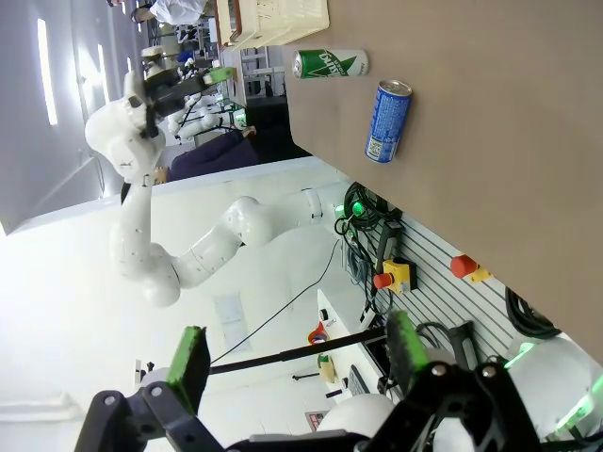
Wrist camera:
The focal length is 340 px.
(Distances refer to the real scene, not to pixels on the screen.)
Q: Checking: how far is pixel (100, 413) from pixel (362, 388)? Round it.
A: 44in
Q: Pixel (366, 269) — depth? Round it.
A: 42in
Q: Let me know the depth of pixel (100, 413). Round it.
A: 4in
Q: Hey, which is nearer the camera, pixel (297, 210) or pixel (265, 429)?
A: pixel (297, 210)
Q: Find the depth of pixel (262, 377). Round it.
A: 104in
